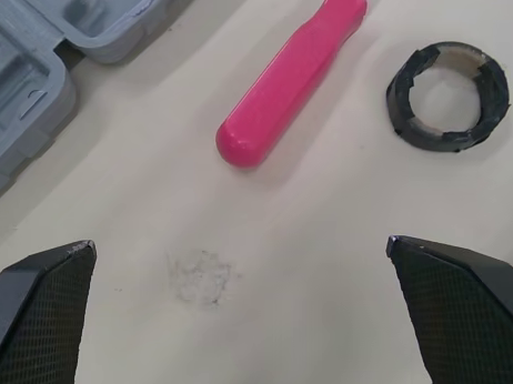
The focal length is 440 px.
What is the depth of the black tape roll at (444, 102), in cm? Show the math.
True span ≈ 4.4 cm
Endpoints: (412, 144), (484, 52)
Span in the image = √((484 - 412)² + (144 - 52)²) = 117 px
Depth = focal length × true span / span in the image = 440 × 4.4 / 117 = 16.5 cm
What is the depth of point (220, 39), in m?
0.196
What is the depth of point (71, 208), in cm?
18.8
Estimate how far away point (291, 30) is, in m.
0.192
